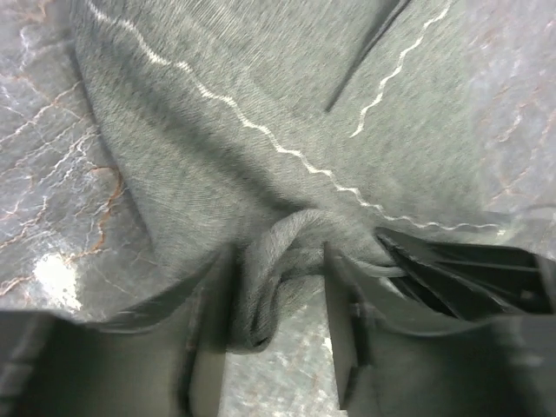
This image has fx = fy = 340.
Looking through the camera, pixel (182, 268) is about 6.4 inches away.
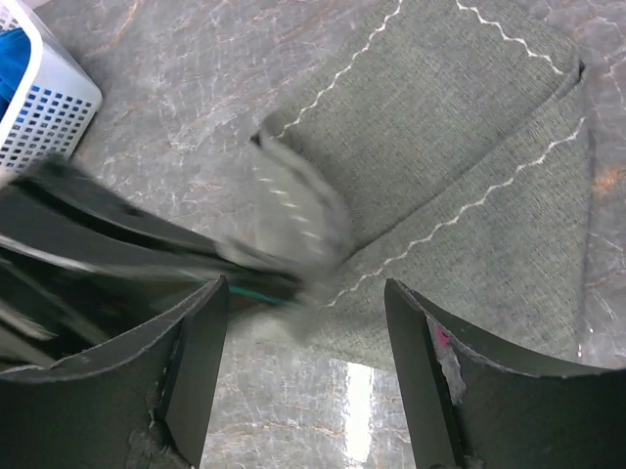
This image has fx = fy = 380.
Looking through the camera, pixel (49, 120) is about 17.8 inches away.
